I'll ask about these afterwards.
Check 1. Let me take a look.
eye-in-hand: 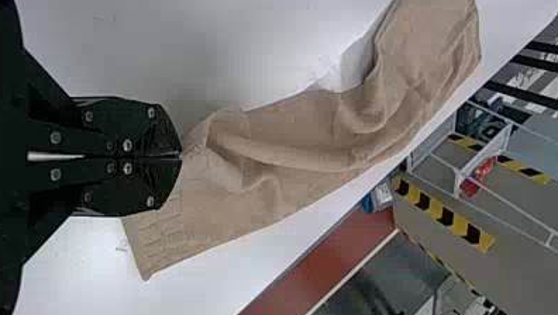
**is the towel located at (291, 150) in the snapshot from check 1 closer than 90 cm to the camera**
yes

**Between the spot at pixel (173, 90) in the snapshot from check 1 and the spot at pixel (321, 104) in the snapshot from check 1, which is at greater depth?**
the spot at pixel (321, 104) in the snapshot from check 1

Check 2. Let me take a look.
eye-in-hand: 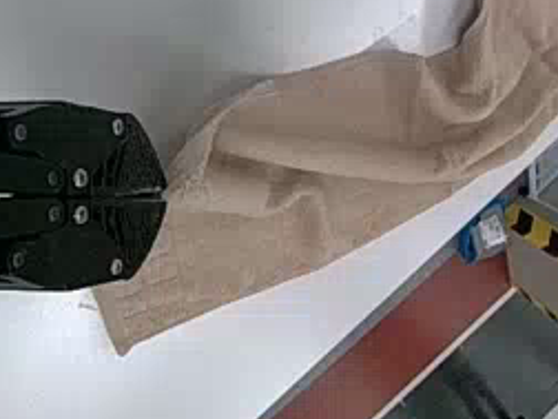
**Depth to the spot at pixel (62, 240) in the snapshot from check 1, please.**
33.4 cm

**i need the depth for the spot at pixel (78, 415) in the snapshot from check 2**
46.9 cm

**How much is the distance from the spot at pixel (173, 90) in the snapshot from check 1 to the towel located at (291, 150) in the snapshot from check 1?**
17.3 cm

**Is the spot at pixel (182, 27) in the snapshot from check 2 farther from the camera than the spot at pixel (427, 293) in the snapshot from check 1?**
no

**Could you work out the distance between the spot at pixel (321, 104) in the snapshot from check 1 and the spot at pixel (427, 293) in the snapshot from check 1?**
597.1 cm

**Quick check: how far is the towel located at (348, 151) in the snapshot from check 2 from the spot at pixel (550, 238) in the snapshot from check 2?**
215.8 cm

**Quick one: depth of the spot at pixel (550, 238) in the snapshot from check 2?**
219.2 cm

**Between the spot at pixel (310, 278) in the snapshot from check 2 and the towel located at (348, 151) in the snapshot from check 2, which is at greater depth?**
the spot at pixel (310, 278) in the snapshot from check 2

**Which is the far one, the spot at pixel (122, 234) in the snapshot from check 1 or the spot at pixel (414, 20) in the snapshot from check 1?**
the spot at pixel (414, 20) in the snapshot from check 1

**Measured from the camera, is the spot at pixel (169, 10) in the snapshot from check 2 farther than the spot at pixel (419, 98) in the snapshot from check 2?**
no

